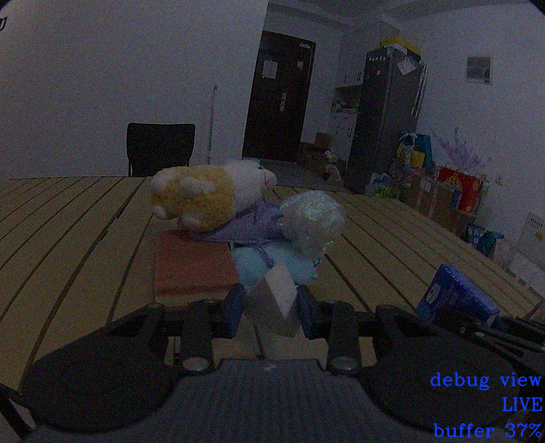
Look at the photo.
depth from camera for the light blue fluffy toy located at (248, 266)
0.22 m

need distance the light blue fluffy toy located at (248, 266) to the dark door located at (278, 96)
4.02 m

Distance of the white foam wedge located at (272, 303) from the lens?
0.12 m

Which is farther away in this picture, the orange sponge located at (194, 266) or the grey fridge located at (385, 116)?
the grey fridge

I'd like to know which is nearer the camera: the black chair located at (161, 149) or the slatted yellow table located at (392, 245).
the slatted yellow table

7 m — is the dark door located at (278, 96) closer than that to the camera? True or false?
true

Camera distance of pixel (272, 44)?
3.25 m

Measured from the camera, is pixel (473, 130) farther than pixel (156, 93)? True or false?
true

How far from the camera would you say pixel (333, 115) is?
3.84 m

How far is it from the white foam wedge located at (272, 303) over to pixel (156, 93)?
1.75 m

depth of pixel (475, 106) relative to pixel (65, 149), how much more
0.28 m

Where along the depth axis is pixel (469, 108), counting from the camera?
1.69 m

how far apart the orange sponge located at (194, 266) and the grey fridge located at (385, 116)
2.75 m

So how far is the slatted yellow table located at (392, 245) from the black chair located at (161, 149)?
1.14 m

